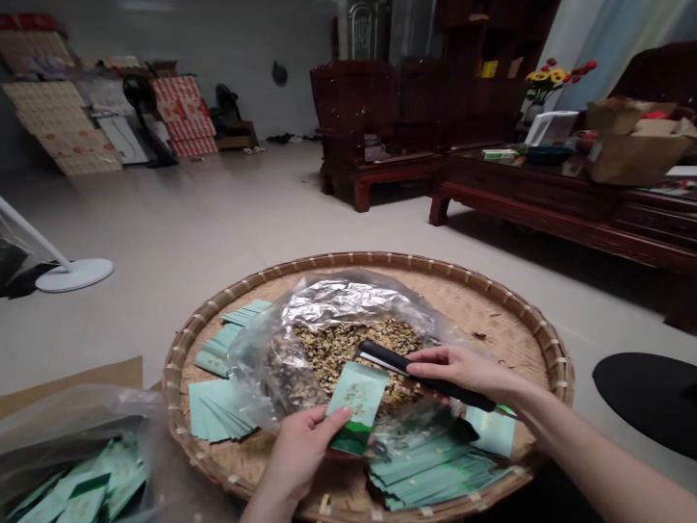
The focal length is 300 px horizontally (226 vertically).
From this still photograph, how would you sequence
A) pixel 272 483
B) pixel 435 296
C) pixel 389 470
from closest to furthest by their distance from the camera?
pixel 272 483 < pixel 389 470 < pixel 435 296

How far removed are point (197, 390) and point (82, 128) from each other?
4.912 meters

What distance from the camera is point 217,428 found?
16.63 inches

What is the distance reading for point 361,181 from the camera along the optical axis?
2034mm

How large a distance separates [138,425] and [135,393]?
10.8cm

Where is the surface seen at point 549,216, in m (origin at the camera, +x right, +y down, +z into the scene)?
(0.866, -0.251, 1.366)

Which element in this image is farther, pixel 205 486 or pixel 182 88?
pixel 182 88

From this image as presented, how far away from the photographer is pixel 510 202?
1.492 m

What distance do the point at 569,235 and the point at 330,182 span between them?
5.866ft

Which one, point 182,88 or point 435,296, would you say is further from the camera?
point 182,88

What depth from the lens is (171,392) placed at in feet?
1.452

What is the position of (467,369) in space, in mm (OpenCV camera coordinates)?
(129, 156, 320)

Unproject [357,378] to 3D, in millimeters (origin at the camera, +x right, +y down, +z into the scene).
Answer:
(11, 186, 347)

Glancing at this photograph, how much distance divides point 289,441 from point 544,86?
11.280 ft

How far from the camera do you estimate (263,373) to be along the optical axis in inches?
15.55

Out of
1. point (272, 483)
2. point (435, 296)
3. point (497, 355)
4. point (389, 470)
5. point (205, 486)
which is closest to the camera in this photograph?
point (272, 483)

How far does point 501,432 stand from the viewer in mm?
402

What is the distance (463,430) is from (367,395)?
15.8 centimetres

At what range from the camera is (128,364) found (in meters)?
0.657

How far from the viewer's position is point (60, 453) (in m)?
0.547

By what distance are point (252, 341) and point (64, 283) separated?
71.39 inches

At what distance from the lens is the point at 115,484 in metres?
0.481
